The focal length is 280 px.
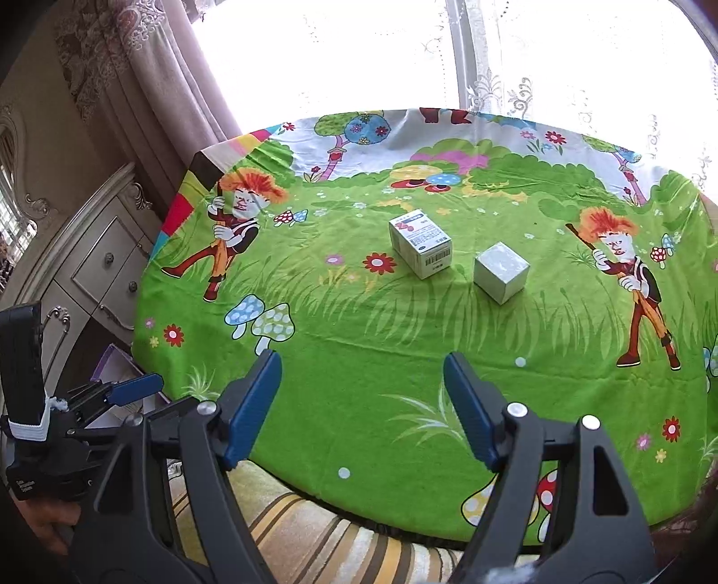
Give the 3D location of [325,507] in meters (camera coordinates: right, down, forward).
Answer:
(-0.032, 0.191, 0.171)

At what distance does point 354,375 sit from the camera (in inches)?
9.46

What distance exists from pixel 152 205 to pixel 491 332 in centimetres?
83.5

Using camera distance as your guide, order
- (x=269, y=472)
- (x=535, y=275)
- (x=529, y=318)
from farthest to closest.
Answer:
(x=535, y=275) → (x=529, y=318) → (x=269, y=472)

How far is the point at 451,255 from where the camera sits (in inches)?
11.20

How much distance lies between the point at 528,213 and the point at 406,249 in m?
0.20

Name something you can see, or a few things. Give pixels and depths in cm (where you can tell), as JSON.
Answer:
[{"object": "plain white box", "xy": [501, 271], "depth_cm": 23.6}, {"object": "cream dresser", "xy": [103, 269]}, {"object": "printed box", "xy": [419, 242], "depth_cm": 27.5}]

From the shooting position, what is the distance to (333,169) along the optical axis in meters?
0.51

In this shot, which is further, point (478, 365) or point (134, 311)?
point (134, 311)

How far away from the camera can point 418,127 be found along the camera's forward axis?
0.49m

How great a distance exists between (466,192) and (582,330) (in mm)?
261

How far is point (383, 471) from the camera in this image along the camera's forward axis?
18.0 cm

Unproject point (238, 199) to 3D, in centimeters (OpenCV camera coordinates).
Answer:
(-22.0, -14.0, 43.7)

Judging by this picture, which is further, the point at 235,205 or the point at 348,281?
the point at 235,205

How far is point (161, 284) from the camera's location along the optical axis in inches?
13.26

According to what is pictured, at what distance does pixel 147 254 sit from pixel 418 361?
77.0 cm

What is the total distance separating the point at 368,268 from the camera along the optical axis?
0.32 meters

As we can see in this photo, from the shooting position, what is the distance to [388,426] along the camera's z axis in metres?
0.20
